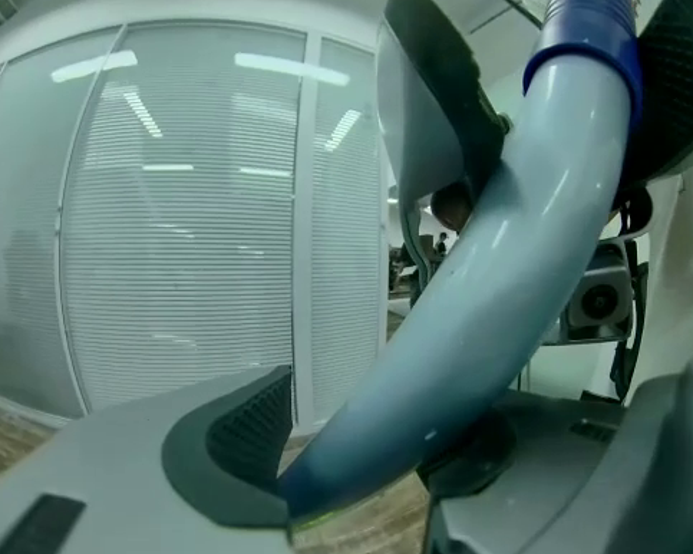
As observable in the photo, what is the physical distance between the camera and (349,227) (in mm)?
1102

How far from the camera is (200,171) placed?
791mm

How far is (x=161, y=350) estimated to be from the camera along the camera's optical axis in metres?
0.80

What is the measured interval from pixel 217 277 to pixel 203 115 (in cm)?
79.0

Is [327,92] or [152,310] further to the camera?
[327,92]

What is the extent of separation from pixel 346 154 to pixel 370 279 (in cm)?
69.5

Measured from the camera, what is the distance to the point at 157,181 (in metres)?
0.72

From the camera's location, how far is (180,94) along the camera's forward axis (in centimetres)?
67.9

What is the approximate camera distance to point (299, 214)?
0.99 meters

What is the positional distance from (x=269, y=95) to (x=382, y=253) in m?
1.05

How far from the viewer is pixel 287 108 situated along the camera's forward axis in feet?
2.95

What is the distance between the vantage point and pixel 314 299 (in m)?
1.07

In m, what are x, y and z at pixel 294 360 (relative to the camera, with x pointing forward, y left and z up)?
(1.056, 0.259, -0.430)

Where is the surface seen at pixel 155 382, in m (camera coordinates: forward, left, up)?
(0.793, 0.911, -0.533)

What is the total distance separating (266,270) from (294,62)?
1.19 metres

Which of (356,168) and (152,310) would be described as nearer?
(152,310)

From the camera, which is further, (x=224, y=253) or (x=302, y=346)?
(x=302, y=346)

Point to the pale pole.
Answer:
(491, 280)
